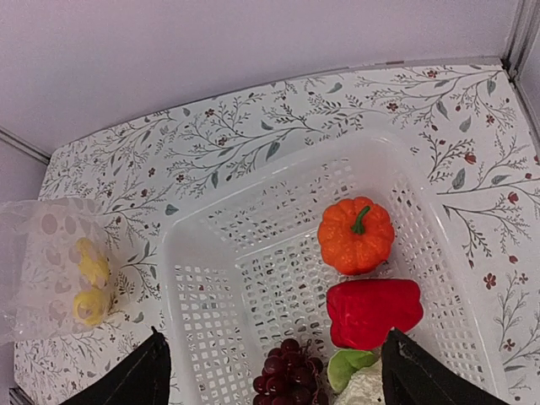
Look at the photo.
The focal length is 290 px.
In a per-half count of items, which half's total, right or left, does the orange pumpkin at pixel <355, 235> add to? right
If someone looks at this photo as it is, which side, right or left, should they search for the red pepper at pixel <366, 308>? right
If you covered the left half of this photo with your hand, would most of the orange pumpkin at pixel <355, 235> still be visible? yes
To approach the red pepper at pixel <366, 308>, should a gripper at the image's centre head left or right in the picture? right
